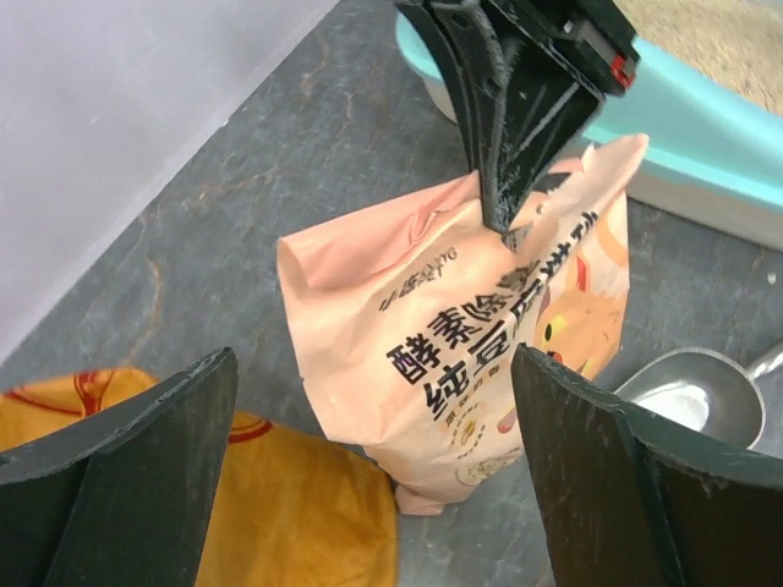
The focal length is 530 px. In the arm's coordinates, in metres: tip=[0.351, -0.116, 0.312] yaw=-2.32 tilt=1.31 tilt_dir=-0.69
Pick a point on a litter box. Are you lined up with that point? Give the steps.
Litter box: pixel (782, 184)
Going straight down, the gripper lands at: (433, 438)
Offset right in the image ≈ 0.239 m
Offset up in the image ≈ 0.172 m
Image right, in the arm's axes = (cos(yaw), sin(yaw)) = (cos(-2.32), sin(-2.32)) = (-0.681, -0.732)
Image up, in the arm's axes = (-sin(yaw), cos(yaw)) = (0.732, -0.681)
Move = offset right × image right + offset up × image up = 0.239 × (-0.681, -0.732) + 0.172 × (0.732, -0.681) = (-0.037, -0.292) m
Target = tip + move = (0.351, -0.116) + (-0.037, -0.292) = (0.314, -0.408) m
Distance to move = √((-0.037)² + (-0.292)²) = 0.294 m
Lined up (within 0.02 m)? 0.294 ≥ 0.02, so no
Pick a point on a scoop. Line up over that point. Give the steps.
Scoop: pixel (695, 388)
Going straight down, the gripper lands at: (433, 438)
Offset right in the image ≈ 0.185 m
Offset up in the image ≈ 0.057 m
Image right, in the arm's axes = (cos(yaw), sin(yaw)) = (cos(-2.32), sin(-2.32)) = (-0.681, -0.732)
Image up, in the arm's axes = (-sin(yaw), cos(yaw)) = (0.732, -0.681)
Move = offset right × image right + offset up × image up = 0.185 × (-0.681, -0.732) + 0.057 × (0.732, -0.681) = (-0.084, -0.174) m
Target = tip + move = (0.351, -0.116) + (-0.084, -0.174) = (0.267, -0.290) m
Distance to move = √((-0.084)² + (-0.174)²) = 0.193 m
Already lined up (within 0.02 m)? 0.193 ≥ 0.02, so no
